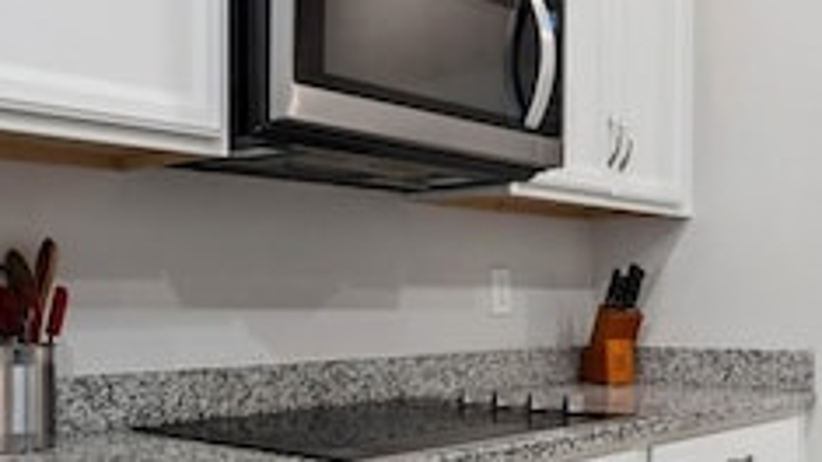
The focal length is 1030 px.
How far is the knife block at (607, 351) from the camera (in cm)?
264.5
